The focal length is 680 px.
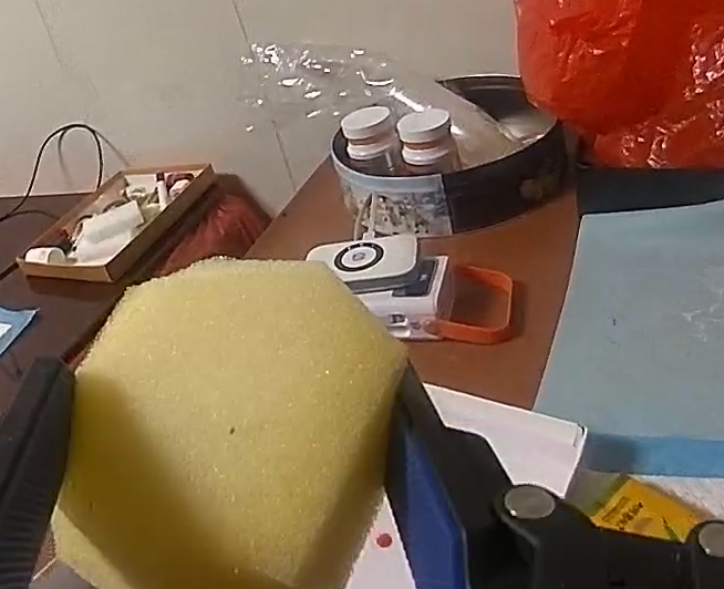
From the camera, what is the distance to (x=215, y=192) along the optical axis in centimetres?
106.0

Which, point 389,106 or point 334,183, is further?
point 334,183

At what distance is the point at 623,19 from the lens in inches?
20.32

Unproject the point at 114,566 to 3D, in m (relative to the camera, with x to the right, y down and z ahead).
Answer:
(-0.038, 0.046, 0.101)

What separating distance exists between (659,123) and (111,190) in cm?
85.9

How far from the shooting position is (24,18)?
102.0 centimetres

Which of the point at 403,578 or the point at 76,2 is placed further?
the point at 76,2

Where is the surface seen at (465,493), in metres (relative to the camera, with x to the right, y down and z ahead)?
(0.014, 0.026, 0.087)

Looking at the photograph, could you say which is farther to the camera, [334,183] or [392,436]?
[334,183]

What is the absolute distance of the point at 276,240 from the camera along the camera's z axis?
2.391 feet

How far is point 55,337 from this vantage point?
2.637ft

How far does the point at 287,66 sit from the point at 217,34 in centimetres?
18.1

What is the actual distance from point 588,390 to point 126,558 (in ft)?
1.377

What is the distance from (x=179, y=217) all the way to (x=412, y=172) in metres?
0.466

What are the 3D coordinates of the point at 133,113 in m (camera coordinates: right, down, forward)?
(-0.383, -0.304, 1.078)

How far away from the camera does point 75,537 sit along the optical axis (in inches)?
4.05

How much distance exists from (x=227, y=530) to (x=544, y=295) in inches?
19.52

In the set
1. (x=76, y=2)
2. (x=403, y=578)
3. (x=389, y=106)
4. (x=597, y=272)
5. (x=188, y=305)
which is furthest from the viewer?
(x=76, y=2)

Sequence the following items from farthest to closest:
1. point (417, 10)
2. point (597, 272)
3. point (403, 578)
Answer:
point (417, 10) > point (597, 272) > point (403, 578)

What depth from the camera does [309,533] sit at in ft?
0.325

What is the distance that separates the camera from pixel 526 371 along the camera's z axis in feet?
1.638

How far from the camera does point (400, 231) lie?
677 millimetres

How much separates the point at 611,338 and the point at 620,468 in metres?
0.124
